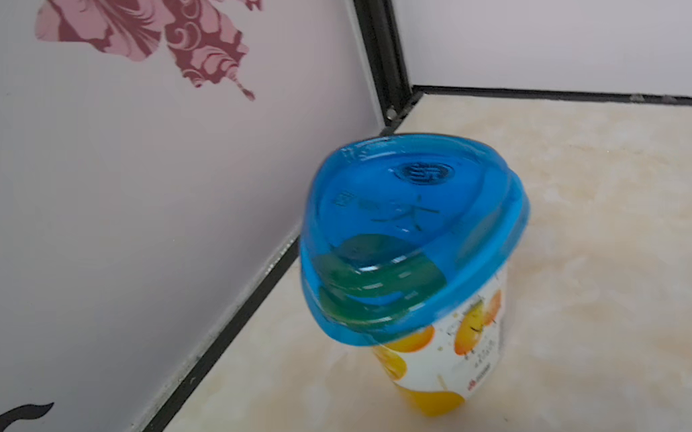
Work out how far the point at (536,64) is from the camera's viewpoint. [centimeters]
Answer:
About 43.6 centimeters
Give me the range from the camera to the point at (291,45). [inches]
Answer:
About 16.6 inches
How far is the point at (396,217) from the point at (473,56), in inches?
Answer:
About 14.3 inches
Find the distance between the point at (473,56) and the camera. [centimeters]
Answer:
About 47.2 centimeters
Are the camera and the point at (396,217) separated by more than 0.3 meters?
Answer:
No
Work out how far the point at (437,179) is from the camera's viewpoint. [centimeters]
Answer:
About 17.6 centimeters
